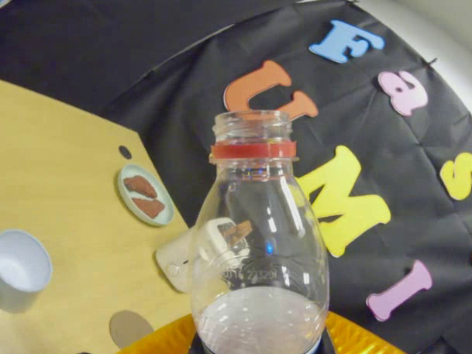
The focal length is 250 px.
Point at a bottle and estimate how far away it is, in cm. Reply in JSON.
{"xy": [259, 287], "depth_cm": 8.9}
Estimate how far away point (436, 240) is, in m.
0.84
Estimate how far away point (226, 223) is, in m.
0.09
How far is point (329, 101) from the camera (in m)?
0.89
